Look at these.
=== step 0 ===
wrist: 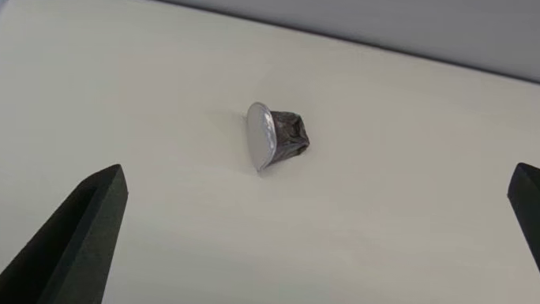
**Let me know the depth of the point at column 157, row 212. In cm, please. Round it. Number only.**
28

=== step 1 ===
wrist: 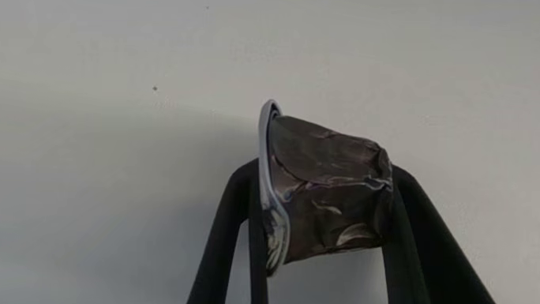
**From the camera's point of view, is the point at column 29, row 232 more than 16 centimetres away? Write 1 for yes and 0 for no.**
0

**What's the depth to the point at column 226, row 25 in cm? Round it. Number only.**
13

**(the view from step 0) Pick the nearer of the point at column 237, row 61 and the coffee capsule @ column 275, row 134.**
coffee capsule @ column 275, row 134

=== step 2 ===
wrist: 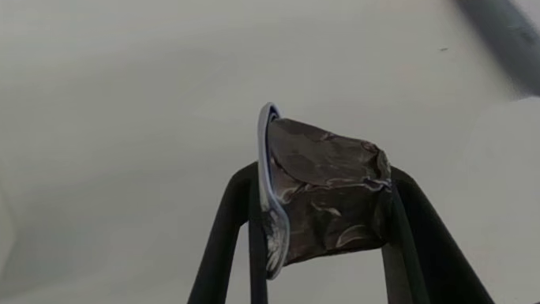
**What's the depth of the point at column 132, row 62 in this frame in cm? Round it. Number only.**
26

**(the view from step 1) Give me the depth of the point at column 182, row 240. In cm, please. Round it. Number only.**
12

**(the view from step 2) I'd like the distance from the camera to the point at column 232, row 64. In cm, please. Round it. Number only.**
27

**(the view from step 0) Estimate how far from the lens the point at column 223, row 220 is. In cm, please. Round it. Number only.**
28

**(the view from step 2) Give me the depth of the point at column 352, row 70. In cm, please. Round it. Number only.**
28

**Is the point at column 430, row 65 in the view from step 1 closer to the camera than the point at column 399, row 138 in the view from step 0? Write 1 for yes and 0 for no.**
1

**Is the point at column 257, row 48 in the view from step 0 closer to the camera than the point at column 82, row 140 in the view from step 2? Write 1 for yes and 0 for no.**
0

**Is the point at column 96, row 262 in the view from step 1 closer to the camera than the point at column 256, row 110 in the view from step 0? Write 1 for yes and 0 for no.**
1

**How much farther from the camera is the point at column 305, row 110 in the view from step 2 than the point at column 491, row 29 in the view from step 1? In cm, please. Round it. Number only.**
16

